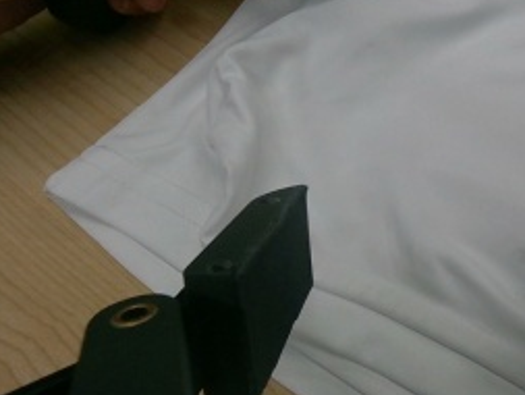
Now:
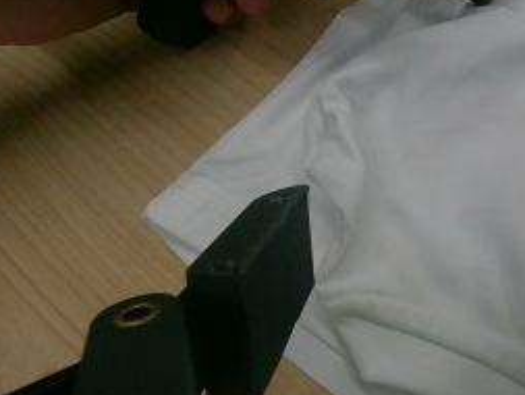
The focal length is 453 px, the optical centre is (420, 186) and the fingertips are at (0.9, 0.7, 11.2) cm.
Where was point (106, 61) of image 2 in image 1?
[20, 49]
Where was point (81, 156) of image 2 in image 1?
out of view
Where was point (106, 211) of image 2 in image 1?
[10, 188]
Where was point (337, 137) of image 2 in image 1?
[232, 103]
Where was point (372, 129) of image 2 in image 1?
[273, 101]
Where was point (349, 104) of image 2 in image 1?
[247, 75]
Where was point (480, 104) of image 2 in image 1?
[375, 72]
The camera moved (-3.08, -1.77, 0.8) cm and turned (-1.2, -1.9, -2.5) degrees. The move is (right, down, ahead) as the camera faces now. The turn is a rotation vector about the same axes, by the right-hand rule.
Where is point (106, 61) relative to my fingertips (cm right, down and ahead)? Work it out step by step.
In image 1: (20, 49)
Lens distortion: small
Without the rotation = (20, 49) rotated by (1.2, 1.9, 2.5) degrees = (50, 26)
Parallax in x = 50 - 106 = -56 px
Pixels from centre = 50 - 420 = -370 px
Depth = (focal length * move right - pixels from centre * move ahead) / parallax = (453 * (-3.08) - (-370) * 0.8) / (-56) = (-1395.24 - (-296)) / (-56) = -1099.24 / (-56) = 19.6 cm
Right of the camera = (x - centre x) * depth / focal length = (106 - 420) * 19.6 / 453 = -13.6 cm
Down from the camera = (y - centre y) * depth / focal length = (61 - 186) * 19.6 / 453 = -5.4 cm
From the fingertips = (right, down, depth) - fingertips = (-13.6, -5.4, 19.6) - (0.9, 0.7, 11.2) = (-14.5, -6.1, 8.4) cm
Between the fingers? no
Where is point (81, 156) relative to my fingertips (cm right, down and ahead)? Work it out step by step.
In image 1: out of view, so can't triangulate
Estimated depth ~ 16.8 cm
Right of the camera = (x - centre x) * depth / focal length = (81 - 420) * 16.8 / 453 = -12.6 cm
Down from the camera = (y - centre y) * depth / focal length = (156 - 186) * 16.8 / 453 = -1.1 cm
From the fingertips = (right, down, depth) - fingertips = (-12.6, -1.1, 16.8) - (0.9, 0.7, 11.2) = (-13.5, -1.8, 5.6) cm
Between the fingers? no
